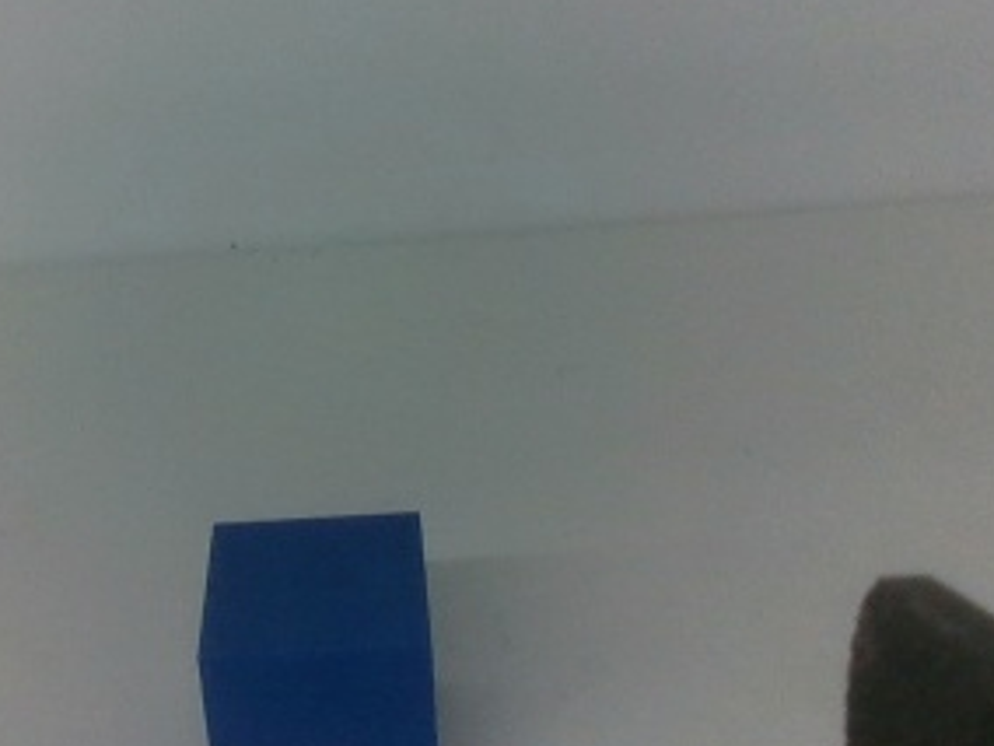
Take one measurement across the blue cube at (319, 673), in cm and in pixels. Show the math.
True size ≈ 4.9 cm
Edge pixels: (202, 680), (433, 667)
Size in the image = √((433 - 202)² + (680 - 667)²) = 231 px
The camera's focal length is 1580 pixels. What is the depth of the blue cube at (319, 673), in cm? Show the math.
Depth = focal length · true size / size in the image = 1580 · 4.9 / 231 = 33.5 cm
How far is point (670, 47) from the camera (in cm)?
60.1
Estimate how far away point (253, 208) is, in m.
0.629
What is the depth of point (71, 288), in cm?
62.0
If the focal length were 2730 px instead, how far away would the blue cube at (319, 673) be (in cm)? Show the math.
Depth = focal length · true size / size in the image = 2730 · 4.9 / 231 = 57.9 cm
